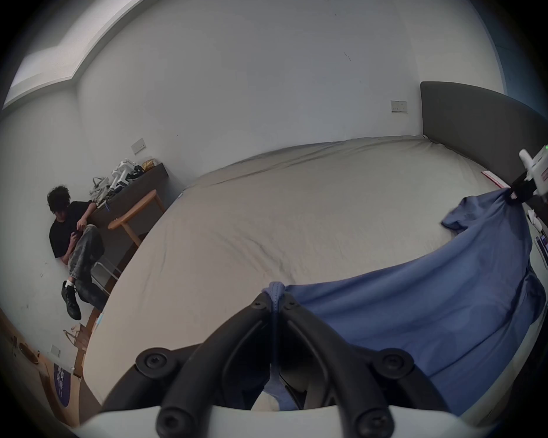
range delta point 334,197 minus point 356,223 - 122 mm
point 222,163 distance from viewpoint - 1224 mm
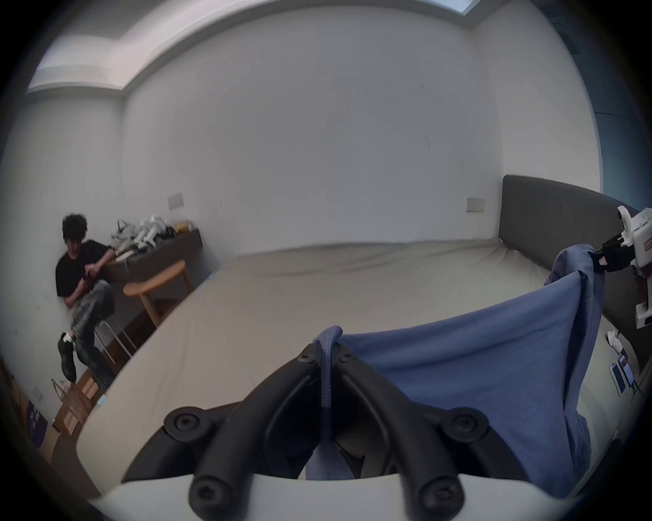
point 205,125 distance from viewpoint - 928 mm
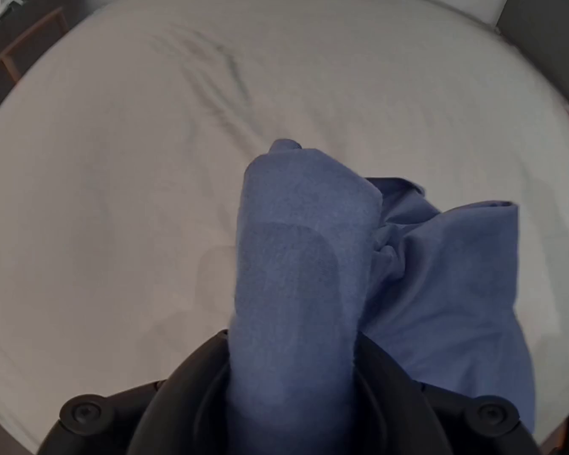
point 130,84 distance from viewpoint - 231 mm
